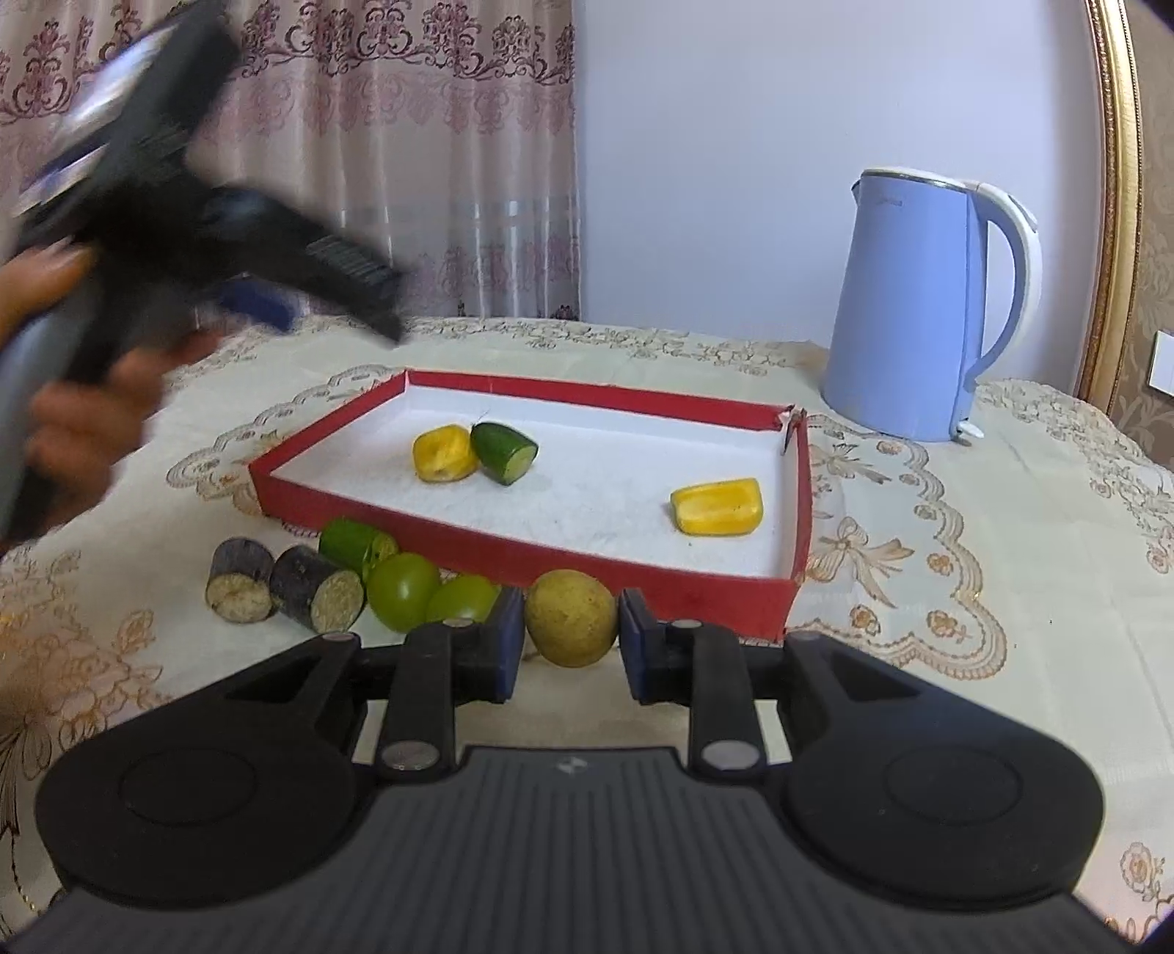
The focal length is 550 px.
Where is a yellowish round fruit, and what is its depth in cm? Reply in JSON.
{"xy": [574, 618], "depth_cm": 13.1}
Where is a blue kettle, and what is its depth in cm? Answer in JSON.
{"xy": [925, 310], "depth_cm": 37.2}
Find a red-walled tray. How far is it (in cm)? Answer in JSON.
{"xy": [529, 547], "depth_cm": 23.7}
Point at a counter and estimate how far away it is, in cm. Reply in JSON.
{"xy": [917, 530], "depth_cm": 29.1}
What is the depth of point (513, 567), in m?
0.246
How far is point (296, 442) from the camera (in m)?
0.340
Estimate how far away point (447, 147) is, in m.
1.085
